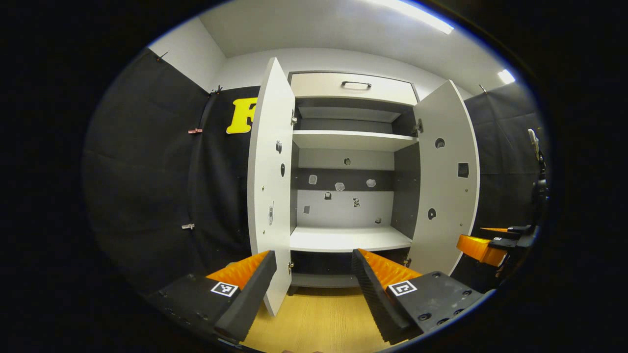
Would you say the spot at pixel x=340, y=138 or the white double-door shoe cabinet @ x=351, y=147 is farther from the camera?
The white double-door shoe cabinet @ x=351, y=147.
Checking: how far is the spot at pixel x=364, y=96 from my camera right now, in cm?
49.4 cm.
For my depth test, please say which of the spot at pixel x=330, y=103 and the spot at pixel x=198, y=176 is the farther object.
The spot at pixel x=198, y=176.
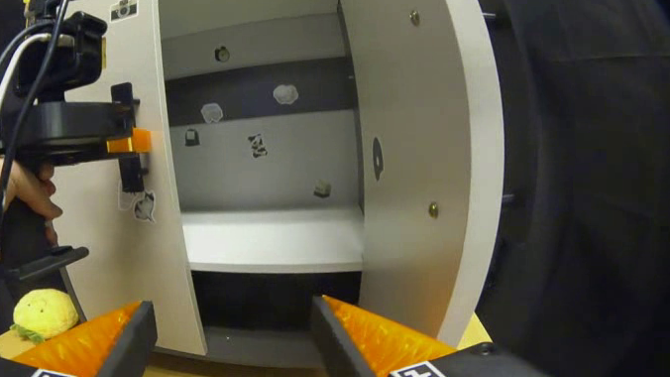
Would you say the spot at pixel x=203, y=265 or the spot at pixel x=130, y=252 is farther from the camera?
The spot at pixel x=203, y=265.
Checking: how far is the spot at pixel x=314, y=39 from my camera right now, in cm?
48.4 cm.
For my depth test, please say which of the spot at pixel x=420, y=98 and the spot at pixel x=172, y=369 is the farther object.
The spot at pixel x=172, y=369.
